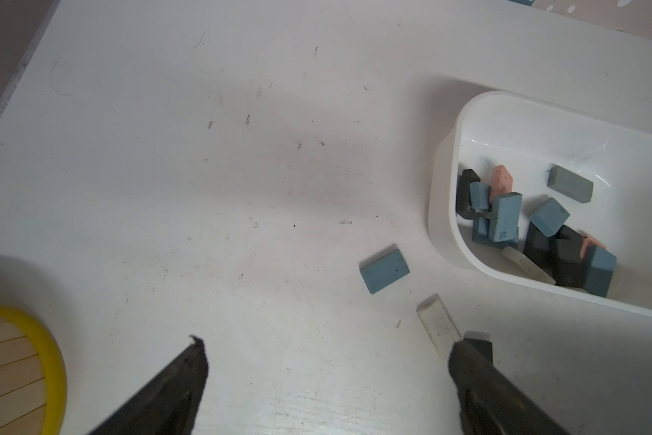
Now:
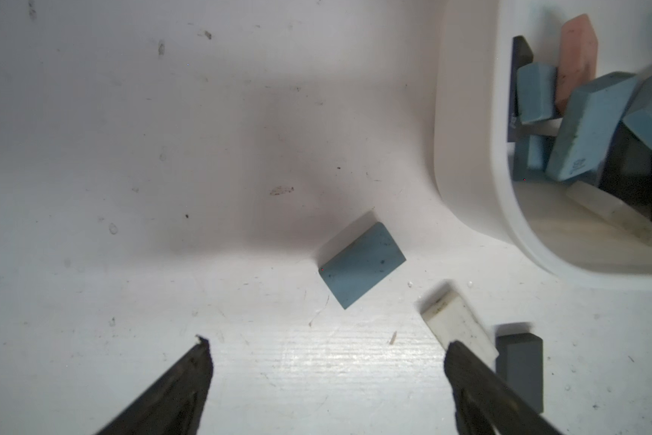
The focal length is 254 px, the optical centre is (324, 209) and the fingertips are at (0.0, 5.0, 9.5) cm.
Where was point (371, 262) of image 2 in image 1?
[390, 269]
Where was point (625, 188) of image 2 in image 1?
[536, 256]
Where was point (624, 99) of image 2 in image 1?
[519, 204]
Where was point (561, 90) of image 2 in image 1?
[491, 196]
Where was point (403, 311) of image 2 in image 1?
[406, 306]
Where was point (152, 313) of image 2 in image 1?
[263, 275]
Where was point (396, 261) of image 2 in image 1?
[404, 271]
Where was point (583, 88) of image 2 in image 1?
[499, 196]
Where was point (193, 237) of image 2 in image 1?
[295, 237]
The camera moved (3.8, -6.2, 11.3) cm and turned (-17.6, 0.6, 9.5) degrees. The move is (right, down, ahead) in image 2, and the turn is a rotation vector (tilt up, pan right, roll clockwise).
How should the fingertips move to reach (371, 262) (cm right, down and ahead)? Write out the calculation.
Match in image 1: (390, 269)
Lens distortion: small
Corrected for the turn = (390, 269) rotated by (17.6, -0.6, -9.5) degrees = (388, 179)
Disparity in y = 179 - 262 = -83 px
Pixels from centre = 179 - 209 = -30 px
Depth = (focal length · move down - pixels from centre · move ahead) / disparity = (254 · (-6.2) - (-30) · 11.3) / (-83) = (-1574.8 - (-339)) / (-83) = -1235.8 / (-83) = 14.9 cm
Right of the camera ≈ 2.7 cm
Down from the camera ≈ 2.9 cm
From the fingertips = (right, down, depth) - fingertips = (2.7, 2.9, 14.9) - (0.0, 5.0, 9.5) = (2.7, -2.1, 5.4) cm
If I closed now, would that point be between the fingertips? no
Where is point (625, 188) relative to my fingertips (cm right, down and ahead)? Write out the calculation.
Match in image 1: (536, 256)
Lens distortion: small
Corrected for the turn = (536, 256) rotated by (17.6, -0.6, -9.5) degrees = (532, 142)
Disparity in x = 532 - 625 = -93 px
Pixels from centre = 532 - 324 = 208 px
Depth = (focal length · move right - pixels from centre · move ahead) / disparity = (254 · 3.8 - 208 · 11.3) / (-93) = (965.2 - 2350.4) / (-93) = -1385.2 / (-93) = 14.9 cm
Right of the camera = (x - centre x) · depth / focal length = (625 - 324) · 14.9 / 254 = 17.7 cm
Down from the camera = (y - centre y) · depth / focal length = (188 - 209) · 14.9 / 254 = -1.2 cm
From the fingertips = (right, down, depth) - fingertips = (17.7, -1.2, 14.9) - (0.0, 5.0, 9.5) = (17.7, -6.2, 5.4) cm
If I closed now, would that point be between the fingertips? no
